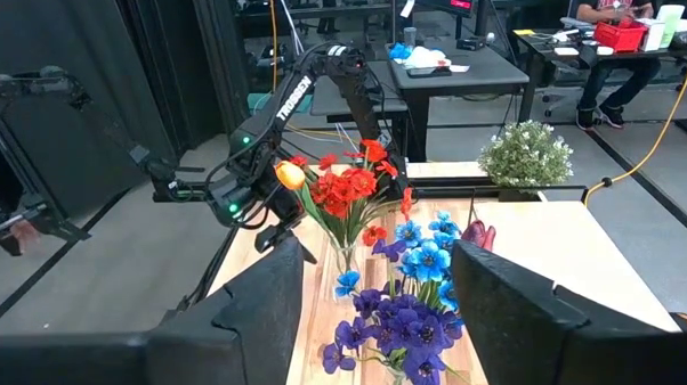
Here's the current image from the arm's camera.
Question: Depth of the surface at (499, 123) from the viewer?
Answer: 317.8 centimetres

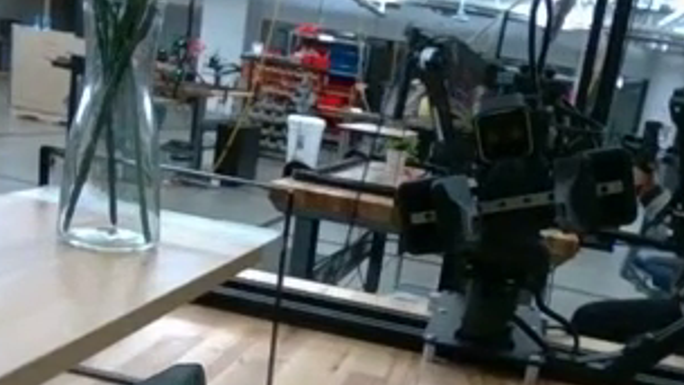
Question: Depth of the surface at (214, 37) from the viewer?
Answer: 473.3 centimetres

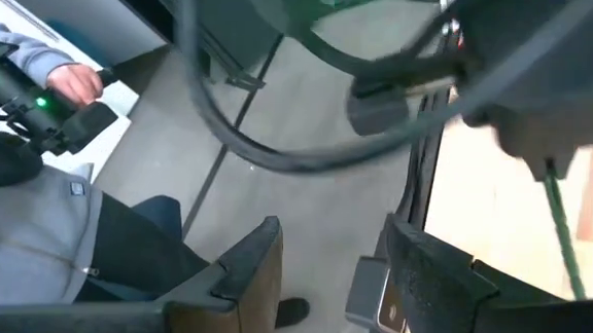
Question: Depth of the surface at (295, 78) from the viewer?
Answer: 207.1 centimetres

